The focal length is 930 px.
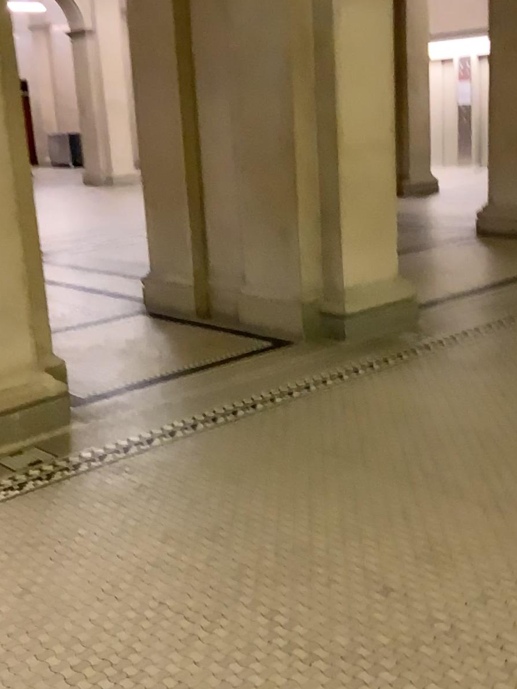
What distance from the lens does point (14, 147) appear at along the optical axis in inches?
167

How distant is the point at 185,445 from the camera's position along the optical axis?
4.01 meters

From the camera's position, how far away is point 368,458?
3.77 meters

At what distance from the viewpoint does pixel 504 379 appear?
15.3ft

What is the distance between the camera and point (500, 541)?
300 cm

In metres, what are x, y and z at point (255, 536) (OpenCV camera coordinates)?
(-0.01, 0.65, 3.16)

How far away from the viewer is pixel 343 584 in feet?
9.19

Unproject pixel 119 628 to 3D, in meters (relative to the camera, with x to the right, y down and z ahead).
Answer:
(-0.39, 0.80, 2.64)

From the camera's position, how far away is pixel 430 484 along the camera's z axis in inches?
137

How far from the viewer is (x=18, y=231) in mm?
4263

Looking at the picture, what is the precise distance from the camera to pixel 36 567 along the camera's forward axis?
3.02m

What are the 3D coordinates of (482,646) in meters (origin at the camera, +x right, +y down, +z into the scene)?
(0.58, 0.79, 2.44)
